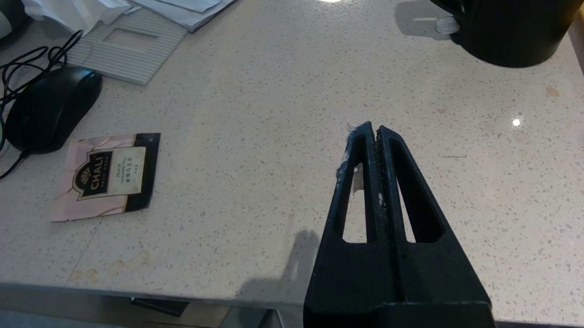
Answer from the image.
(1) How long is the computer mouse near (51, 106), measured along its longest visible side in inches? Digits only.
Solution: 4.3
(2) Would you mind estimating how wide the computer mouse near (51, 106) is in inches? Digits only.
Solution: 2.5
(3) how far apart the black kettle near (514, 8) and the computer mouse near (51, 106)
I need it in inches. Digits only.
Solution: 20.0
